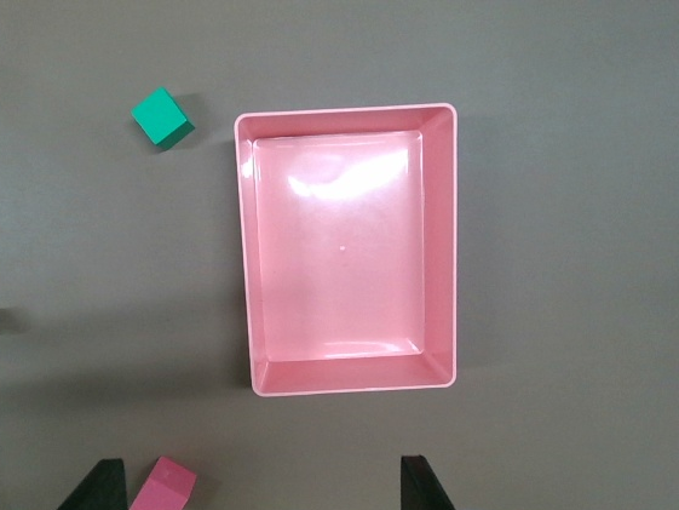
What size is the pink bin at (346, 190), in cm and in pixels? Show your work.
Physical size: about 32.4 cm
Opposite edges: (344, 110), (358, 390)
Size in pixels = sqrt((358 - 344)^2 + (390 - 110)^2) = 280 px
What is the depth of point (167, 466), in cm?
66.3
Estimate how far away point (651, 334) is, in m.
0.64
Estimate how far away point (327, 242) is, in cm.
62.3
